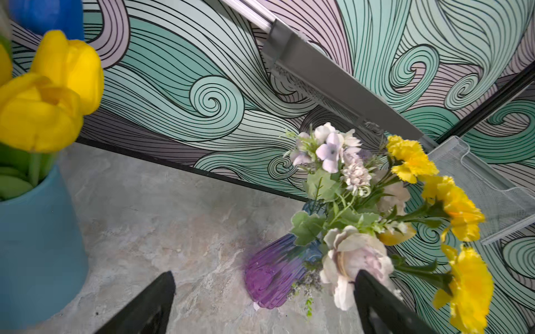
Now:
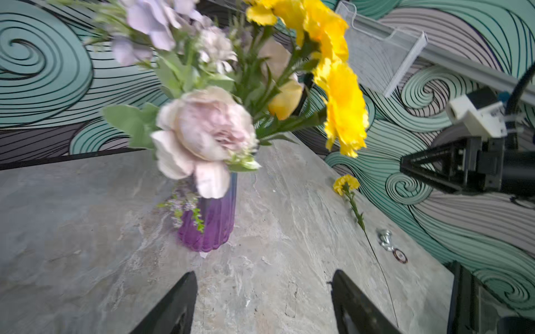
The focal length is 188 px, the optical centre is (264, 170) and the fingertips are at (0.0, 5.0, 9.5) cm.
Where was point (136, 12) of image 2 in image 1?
[323, 147]
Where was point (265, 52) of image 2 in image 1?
[390, 188]
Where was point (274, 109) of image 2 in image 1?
[387, 237]
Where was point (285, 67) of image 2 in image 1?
[405, 208]
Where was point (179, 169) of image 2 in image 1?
[330, 278]
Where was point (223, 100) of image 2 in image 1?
[380, 252]
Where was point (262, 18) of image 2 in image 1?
[403, 174]
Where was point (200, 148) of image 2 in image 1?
[353, 276]
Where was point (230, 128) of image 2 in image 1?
[377, 272]
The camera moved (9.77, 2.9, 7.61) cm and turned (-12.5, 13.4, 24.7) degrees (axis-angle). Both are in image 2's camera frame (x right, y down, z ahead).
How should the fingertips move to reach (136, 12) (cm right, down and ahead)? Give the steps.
Match in image 1: (323, 147)
Lens distortion: small
Corrected for the turn = (323, 147) rotated by (12.5, -13.4, -24.7) degrees = (256, 92)
Parallax in x = 256 - 136 = 120 px
Pixels from centre = 256 - 264 = -8 px
Depth = (focal length × move right - pixels from centre × move ahead) / parallax = (188 × 9.77 - (-8) × 7.61) / 120 = (1836.76 - (-60.88)) / 120 = 1897.64 / 120 = 15.8 cm
Right of the camera ≈ -10.7 cm
Down from the camera ≈ -12.6 cm
From the fingertips = (right, down, depth) - fingertips = (-10.7, -12.6, 15.8) - (0.0, 5.0, 9.5) = (-10.7, -17.6, 6.3) cm
If I closed now, would that point be between the fingertips? no
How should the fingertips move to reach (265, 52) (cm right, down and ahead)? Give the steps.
Match in image 1: (390, 188)
Lens distortion: small
Corrected for the turn = (390, 188) rotated by (12.5, -13.4, -24.7) degrees = (326, 107)
Parallax in x = 326 - 265 = 61 px
Pixels from centre = 326 - 264 = 62 px
Depth = (focal length × move right - pixels from centre × move ahead) / parallax = (188 × 9.77 - 62 × 7.61) / 61 = (1836.76 - 471.82) / 61 = 1364.94 / 61 = 22.4 cm
Right of the camera ≈ 0.2 cm
Down from the camera ≈ -13.2 cm
From the fingertips = (right, down, depth) - fingertips = (0.2, -13.2, 22.4) - (0.0, 5.0, 9.5) = (0.2, -18.2, 12.9) cm
If I closed now, would that point be between the fingertips? no
